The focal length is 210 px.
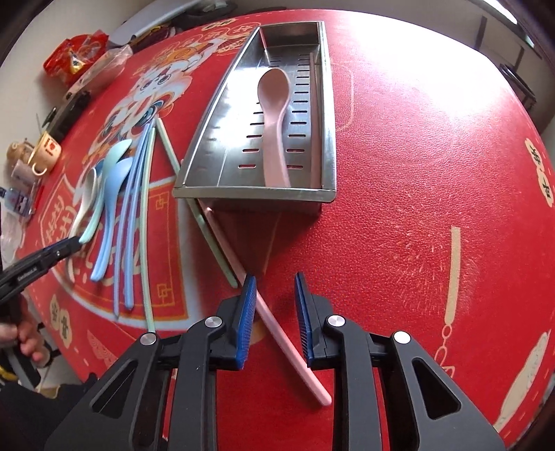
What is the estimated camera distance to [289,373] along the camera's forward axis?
0.114 metres

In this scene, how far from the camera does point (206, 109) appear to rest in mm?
142

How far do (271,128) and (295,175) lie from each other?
4.1 cm

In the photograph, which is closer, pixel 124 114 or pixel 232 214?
pixel 232 214

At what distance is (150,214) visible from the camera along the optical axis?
173mm

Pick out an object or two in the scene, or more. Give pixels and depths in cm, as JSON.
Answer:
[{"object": "pink spoon", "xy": [275, 121], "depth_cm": 15.1}, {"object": "pink chopstick", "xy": [277, 329], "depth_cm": 12.1}, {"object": "tray", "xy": [205, 135], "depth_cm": 13.9}]

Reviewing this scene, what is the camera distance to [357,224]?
0.135 meters

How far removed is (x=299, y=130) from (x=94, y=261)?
0.820ft

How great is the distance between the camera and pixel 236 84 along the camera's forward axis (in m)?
0.169

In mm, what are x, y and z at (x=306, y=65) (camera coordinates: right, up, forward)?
(40, 201, 201)

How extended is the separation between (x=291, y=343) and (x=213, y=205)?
0.107 m

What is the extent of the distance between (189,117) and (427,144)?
24.4 centimetres

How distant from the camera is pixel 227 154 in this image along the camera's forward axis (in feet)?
0.566

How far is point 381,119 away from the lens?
0.157m

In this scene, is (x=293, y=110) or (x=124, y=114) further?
(x=124, y=114)

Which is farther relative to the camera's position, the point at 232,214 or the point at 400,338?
the point at 232,214

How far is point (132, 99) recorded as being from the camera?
27.3 cm

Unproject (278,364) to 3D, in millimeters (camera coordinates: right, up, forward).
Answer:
(3, -85, 118)
